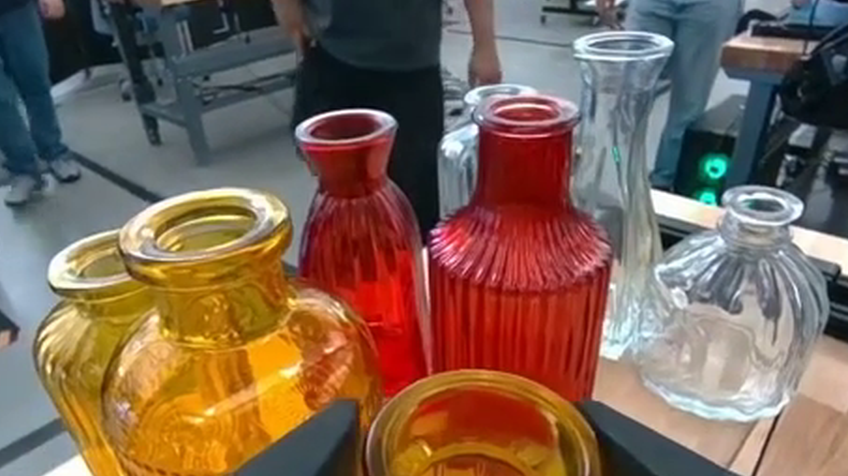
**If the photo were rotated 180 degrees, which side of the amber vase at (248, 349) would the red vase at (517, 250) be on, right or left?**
left

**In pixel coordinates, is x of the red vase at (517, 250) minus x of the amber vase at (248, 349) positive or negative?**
positive

